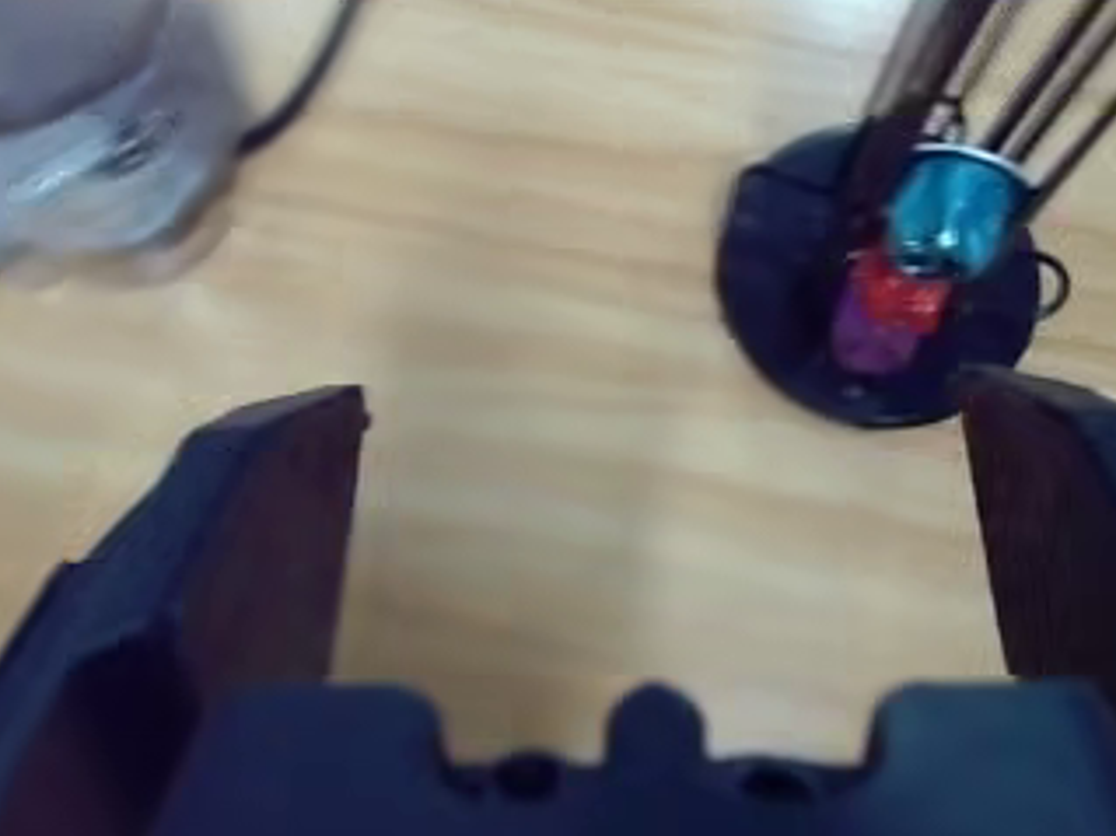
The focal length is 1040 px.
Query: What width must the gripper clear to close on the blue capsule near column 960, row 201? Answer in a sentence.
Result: The estimated width of the blue capsule near column 960, row 201 is 0.028 meters.
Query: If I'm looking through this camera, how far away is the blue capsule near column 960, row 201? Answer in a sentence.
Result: From the viewpoint of this photo, the blue capsule near column 960, row 201 is 0.248 meters away.
